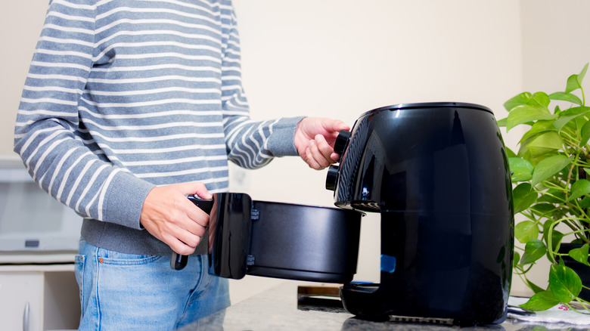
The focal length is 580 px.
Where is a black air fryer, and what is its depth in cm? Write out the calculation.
Position in the image: (430, 210)
Opposite edges: (409, 104), (453, 322)
Size in the image = √((453 - 409)² + (322 - 104)²) = 222 px
True size ≈ 28.2 cm
Distance = focal length × true size / size in the image = 580 × 28.2 / 222 = 73.7 cm
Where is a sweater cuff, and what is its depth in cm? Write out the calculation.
Position in the image: (125, 200)
Opposite edges: (118, 224), (133, 176)
Size in the image = √((133 - 118)² + (224 - 176)²) = 50 px
True size ≈ 7.8 cm
Distance = focal length × true size / size in the image = 580 × 7.8 / 50 = 90.5 cm
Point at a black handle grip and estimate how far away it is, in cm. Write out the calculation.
Position in the image: (184, 259)
Opposite edges: (175, 269), (203, 199)
Size in the image = √((203 - 175)² + (269 - 199)²) = 75 px
True size ≈ 11.3 cm
Distance = focal length × true size / size in the image = 580 × 11.3 / 75 = 87.4 cm
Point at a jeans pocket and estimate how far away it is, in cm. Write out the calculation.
Position in the image: (125, 258)
Opposite edges: (98, 257), (164, 257)
Size in the image = 164 - 98 = 66 px
True size ≈ 11.5 cm
Distance = focal length × true size / size in the image = 580 × 11.5 / 66 = 101.1 cm
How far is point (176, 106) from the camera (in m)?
1.09
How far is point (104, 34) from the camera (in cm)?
104.4
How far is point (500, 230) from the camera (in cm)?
74.3
